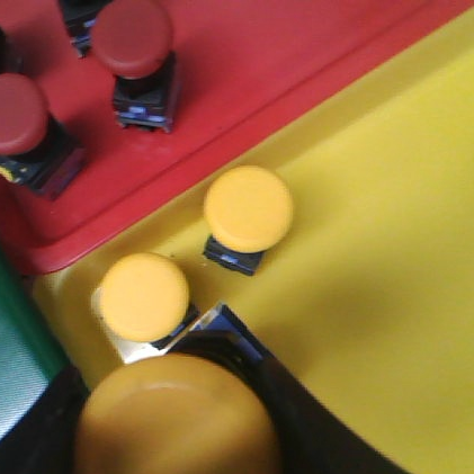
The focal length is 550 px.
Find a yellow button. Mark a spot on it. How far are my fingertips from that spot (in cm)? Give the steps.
Where the fingertips would meet: pixel (174, 408), depth ≈ 11.7 cm
Yellow button: pixel (249, 202), depth ≈ 23.6 cm
Forward = object depth - fingertip depth = 23.6 - 11.7 = 11.9 cm
Right of the fingertips ≈ 3.3 cm
Down from the fingertips ≈ -5.6 cm
Straight-line distance = √(forward² + right² + down²) = √(11.9² + 3.3² + (-5.6)²) = 13.6 cm
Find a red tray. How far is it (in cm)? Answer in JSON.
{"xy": [261, 61], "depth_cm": 32.5}
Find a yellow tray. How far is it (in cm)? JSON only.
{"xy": [388, 301], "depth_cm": 29.3}
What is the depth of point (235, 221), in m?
0.235
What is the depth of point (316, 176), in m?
0.309
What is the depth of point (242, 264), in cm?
27.8
